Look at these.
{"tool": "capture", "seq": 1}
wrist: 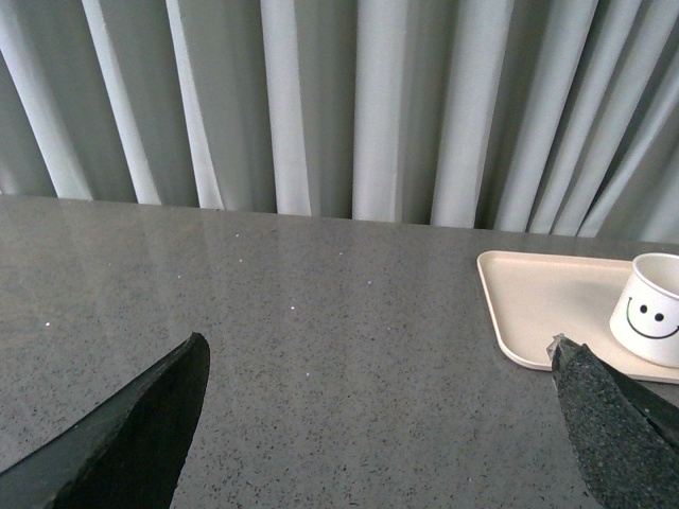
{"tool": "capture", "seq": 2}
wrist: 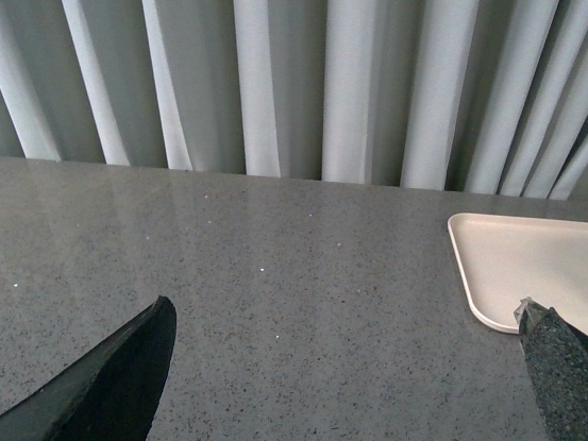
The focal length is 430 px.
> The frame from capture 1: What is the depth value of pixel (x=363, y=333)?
45.9 centimetres
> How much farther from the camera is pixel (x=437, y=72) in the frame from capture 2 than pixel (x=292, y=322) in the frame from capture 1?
10.4 centimetres
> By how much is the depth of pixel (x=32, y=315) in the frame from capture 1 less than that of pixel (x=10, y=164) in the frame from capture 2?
28.4 centimetres
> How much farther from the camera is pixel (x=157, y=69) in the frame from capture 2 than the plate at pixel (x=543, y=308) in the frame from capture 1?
11.9 centimetres
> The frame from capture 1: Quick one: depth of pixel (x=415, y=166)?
66.5 centimetres
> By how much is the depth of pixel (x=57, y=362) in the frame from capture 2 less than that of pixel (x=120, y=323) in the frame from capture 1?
9.1 centimetres
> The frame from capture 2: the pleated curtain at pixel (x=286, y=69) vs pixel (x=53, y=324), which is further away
the pleated curtain at pixel (x=286, y=69)
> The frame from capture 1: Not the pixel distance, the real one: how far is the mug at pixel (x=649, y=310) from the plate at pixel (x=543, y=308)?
11.4 centimetres
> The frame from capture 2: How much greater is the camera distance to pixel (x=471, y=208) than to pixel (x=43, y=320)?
19.9 centimetres
